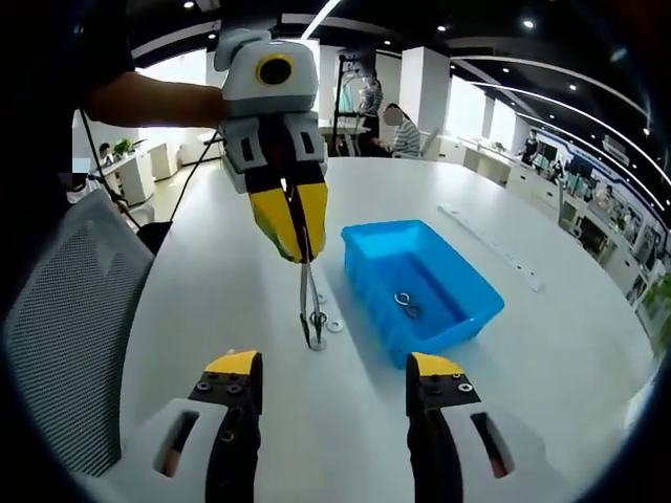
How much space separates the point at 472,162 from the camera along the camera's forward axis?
2501mm

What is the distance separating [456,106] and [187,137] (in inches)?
216.37

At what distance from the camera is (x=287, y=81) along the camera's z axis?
125 millimetres

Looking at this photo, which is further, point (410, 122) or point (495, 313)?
point (410, 122)

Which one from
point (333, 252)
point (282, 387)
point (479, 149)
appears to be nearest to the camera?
point (282, 387)

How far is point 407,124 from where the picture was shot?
180.5 centimetres

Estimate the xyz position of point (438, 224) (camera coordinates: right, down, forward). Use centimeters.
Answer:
(19.9, -6.2, 39.7)

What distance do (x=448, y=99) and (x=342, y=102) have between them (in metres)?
3.296

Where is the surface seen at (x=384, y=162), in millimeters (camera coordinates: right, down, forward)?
(176, -348, 759)

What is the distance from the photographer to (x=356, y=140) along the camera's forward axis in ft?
7.199

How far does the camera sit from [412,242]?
11.84 inches

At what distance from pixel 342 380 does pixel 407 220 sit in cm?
21.5

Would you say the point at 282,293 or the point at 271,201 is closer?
the point at 271,201

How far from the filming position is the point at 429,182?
0.612 metres

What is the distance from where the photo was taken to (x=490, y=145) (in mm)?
3802

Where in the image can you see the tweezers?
[309,294]

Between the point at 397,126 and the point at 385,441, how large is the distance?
230.1cm

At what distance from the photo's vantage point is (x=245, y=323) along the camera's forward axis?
204mm
